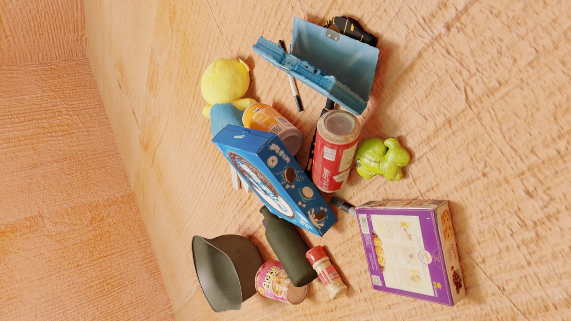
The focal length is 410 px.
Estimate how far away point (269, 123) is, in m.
0.837
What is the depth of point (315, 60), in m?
0.620
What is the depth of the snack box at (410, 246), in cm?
62.3
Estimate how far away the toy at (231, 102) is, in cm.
98.6
